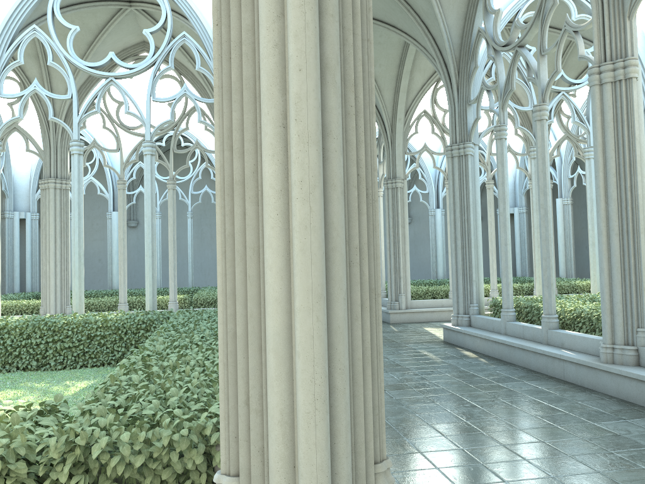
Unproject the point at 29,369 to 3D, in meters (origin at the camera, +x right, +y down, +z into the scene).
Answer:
(-4.70, 2.05, 8.98)

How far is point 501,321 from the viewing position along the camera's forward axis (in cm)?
987

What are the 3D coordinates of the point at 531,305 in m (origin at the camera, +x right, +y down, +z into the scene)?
(3.64, 1.11, 9.72)

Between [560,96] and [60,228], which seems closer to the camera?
[560,96]

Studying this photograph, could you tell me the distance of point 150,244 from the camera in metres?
10.4

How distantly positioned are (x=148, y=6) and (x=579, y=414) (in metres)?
11.7

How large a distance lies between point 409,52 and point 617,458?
40.2ft

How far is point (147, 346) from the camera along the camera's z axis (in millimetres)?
5186

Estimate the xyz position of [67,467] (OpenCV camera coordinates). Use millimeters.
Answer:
(-1132, 998, 2476)

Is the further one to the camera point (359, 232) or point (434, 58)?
point (434, 58)

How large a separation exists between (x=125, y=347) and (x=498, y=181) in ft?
23.2

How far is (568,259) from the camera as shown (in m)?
21.9

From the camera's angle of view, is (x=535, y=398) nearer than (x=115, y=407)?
No

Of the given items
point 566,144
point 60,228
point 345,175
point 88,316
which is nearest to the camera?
point 345,175

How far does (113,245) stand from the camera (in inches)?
886

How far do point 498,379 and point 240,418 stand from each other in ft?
20.8

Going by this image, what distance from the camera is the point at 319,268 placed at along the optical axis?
2105 mm

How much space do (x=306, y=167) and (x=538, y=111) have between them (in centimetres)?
761

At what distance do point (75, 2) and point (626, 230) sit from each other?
36.7 ft

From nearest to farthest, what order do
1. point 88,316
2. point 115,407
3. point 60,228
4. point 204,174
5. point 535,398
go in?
point 115,407 → point 535,398 → point 88,316 → point 60,228 → point 204,174

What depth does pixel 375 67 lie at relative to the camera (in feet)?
49.7

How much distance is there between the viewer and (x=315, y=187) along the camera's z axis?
2.11 meters

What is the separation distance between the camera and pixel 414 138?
27013 millimetres
